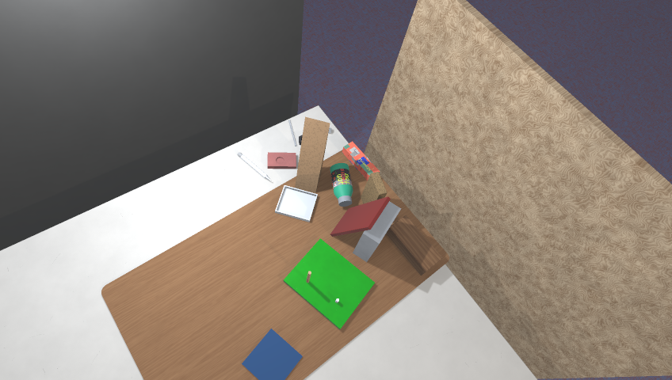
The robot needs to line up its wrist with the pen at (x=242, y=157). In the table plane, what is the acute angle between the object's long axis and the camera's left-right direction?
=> 40°
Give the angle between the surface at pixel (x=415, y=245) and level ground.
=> 0°
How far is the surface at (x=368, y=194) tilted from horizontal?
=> 90°
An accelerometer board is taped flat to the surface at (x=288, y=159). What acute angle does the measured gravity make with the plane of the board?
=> 90°
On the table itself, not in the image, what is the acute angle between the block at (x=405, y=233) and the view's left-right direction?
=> 53°
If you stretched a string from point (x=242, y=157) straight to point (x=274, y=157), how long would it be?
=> 73 mm
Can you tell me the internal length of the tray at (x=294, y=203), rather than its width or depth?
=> 74 mm
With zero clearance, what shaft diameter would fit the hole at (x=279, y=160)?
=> 19 mm
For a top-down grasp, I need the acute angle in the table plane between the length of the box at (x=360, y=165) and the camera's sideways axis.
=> 51°
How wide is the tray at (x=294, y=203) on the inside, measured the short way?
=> 63 mm
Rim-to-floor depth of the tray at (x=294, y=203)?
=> 8 mm
